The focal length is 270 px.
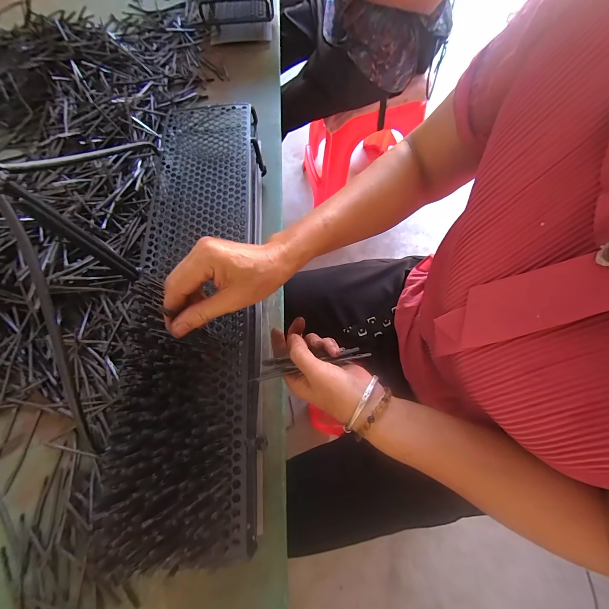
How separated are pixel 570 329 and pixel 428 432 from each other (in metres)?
0.136

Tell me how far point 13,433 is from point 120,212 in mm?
355

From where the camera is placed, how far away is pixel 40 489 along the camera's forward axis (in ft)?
1.133

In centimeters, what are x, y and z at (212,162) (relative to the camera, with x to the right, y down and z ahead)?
(-13.7, -21.3, 41.0)

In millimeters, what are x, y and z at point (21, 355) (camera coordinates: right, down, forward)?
(-407, 73, 393)

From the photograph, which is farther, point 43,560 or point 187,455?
point 43,560

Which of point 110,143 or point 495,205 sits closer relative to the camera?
point 495,205

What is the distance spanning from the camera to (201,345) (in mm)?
307

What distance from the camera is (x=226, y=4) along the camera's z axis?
1.927ft

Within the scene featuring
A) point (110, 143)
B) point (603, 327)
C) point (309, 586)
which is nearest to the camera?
point (603, 327)

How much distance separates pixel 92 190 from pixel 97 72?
281 mm

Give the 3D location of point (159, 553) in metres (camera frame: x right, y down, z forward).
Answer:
(-0.121, 0.208, 0.228)

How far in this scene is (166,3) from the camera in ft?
2.367

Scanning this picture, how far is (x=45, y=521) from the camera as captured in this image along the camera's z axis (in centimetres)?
32.9

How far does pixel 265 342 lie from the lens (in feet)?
1.333

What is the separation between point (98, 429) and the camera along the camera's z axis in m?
0.356

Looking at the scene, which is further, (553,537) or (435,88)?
(435,88)

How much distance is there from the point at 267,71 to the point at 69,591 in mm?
936

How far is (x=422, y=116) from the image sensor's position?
33.49 inches

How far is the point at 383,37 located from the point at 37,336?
914mm

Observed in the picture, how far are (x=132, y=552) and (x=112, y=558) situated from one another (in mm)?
16

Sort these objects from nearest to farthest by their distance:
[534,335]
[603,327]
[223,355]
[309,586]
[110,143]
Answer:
1. [603,327]
2. [534,335]
3. [223,355]
4. [110,143]
5. [309,586]

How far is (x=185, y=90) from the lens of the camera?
23.20 inches
